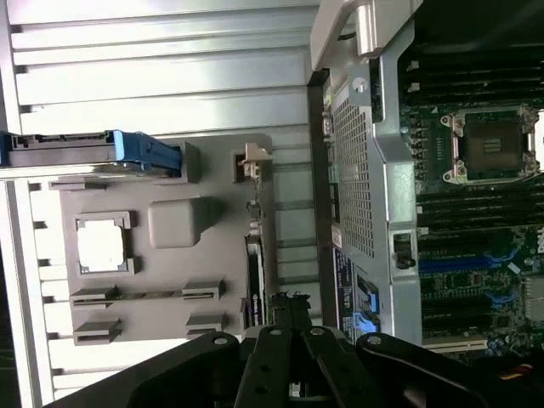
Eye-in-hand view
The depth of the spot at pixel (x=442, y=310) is 33.9 centimetres.
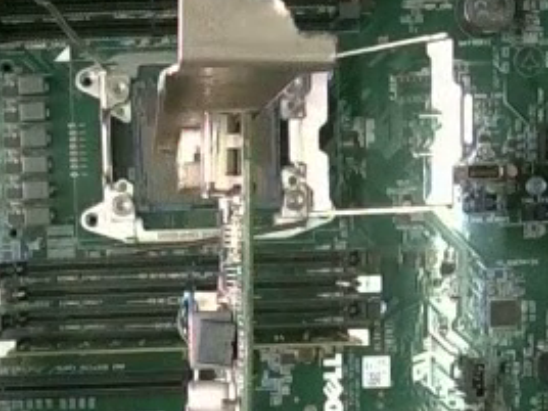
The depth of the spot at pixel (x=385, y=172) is 33.9 centimetres.
